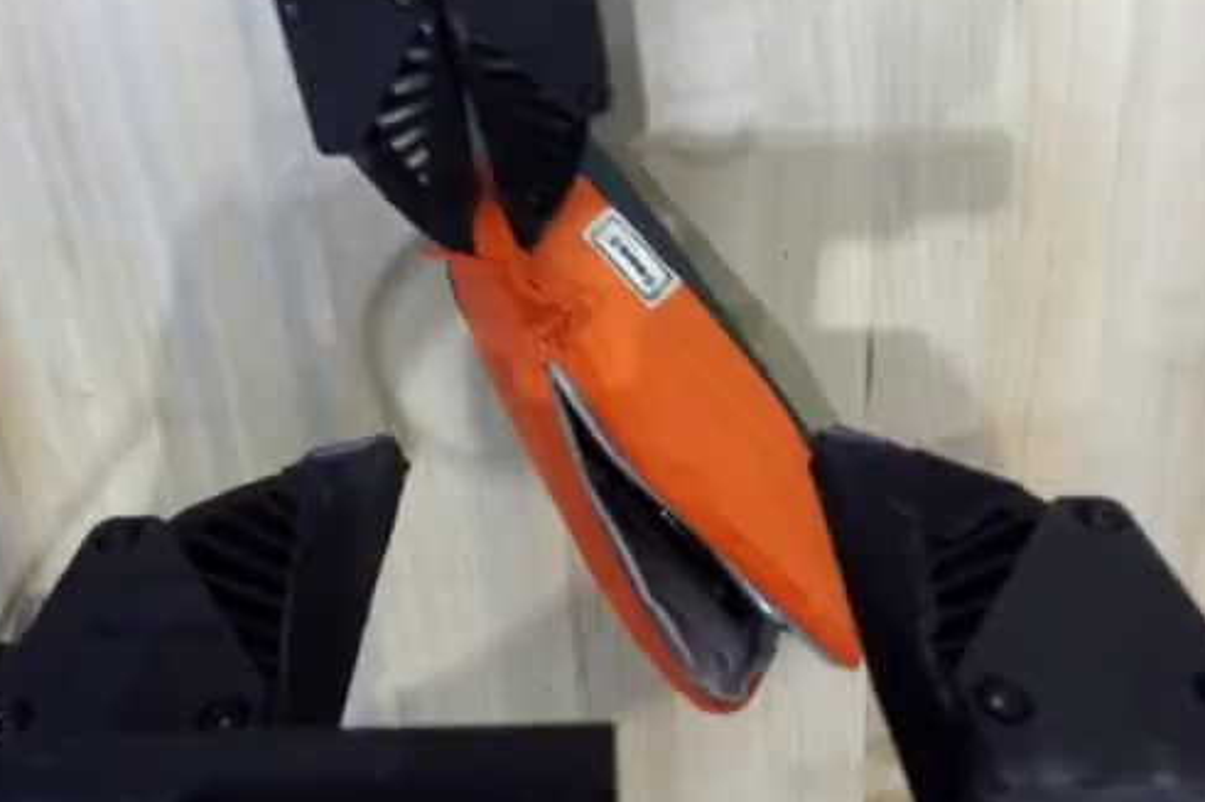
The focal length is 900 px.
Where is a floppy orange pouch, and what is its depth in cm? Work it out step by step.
Position in the image: (649, 408)
Edges: (553, 494), (769, 379)
Apparent size = √((769 - 553)² + (494 - 379)²) = 245 px
Real size ≈ 8.6 cm
Depth = focal length · real size / apparent size = 900 · 8.6 / 245 = 31.6 cm
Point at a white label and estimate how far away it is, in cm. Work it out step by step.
Position in the image: (617, 239)
Edges: (597, 220), (667, 296)
Apparent size = √((667 - 597)² + (296 - 220)²) = 103 px
Real size ≈ 3.7 cm
Depth = focal length · real size / apparent size = 900 · 3.7 / 103 = 32.3 cm
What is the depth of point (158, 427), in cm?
40.9
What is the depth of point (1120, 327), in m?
0.363
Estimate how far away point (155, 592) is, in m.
0.132
